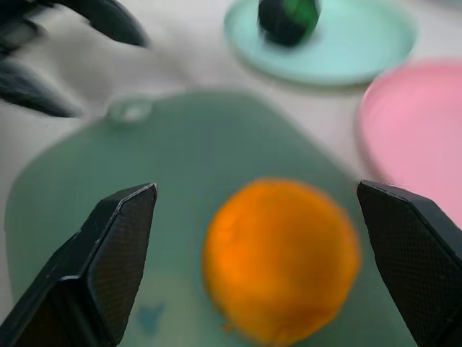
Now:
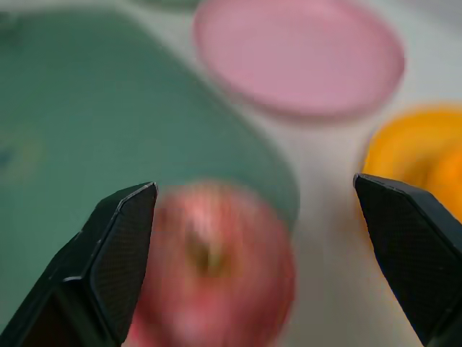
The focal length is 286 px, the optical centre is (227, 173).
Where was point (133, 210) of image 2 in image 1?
on the gripper
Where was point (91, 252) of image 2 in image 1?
on the gripper
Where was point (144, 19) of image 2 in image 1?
[276, 98]
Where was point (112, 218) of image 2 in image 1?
on the gripper
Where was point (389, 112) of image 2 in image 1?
out of view
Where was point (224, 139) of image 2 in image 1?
hidden
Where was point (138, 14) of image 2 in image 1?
[267, 92]
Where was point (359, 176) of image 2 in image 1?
on the gripper
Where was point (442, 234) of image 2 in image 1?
on the gripper
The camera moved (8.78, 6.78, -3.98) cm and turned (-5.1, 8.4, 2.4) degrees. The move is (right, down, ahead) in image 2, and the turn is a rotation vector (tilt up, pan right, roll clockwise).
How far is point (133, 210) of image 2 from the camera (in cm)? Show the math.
In image 1: it moves with the camera, so can't triangulate
Estimated depth: about 7.8 cm
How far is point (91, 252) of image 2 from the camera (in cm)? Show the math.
In image 1: it moves with the camera, so can't triangulate
Estimated depth: about 5.9 cm
